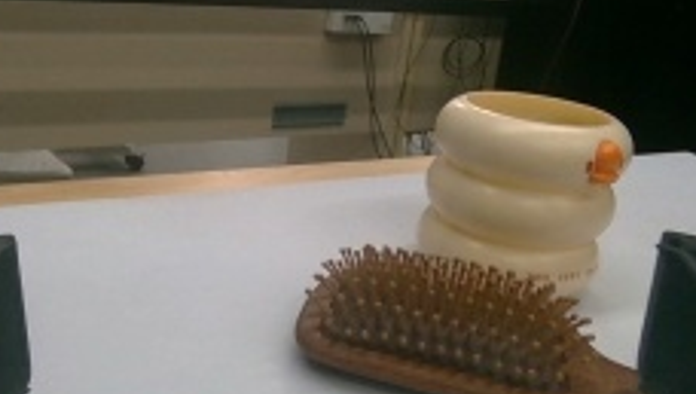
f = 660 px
I'm trying to figure out how much farther back the surface at 685,59 is than the surface at 380,279. Any idea?

128.7 cm, approximately.

If I'm looking through this camera, how far away is the surface at 535,151?

34.3 cm, roughly.

Determine the additional camera distance of the surface at 584,1 over the hairbrush seen at 456,328.

126.8 cm.

How far away from the viewer does the surface at 520,245 sit?

About 36.2 cm.

Depth reading at the surface at 224,203?

46.1 cm or so.

Now find how far the surface at 535,151 is from the surface at 520,245.

Roughly 5.2 cm.

From this vantage point, how far off is the surface at 218,145?

Around 213.6 cm.

From the surface at 218,145, how far is the hairbrush seen at 456,328?

I get 192.4 cm.

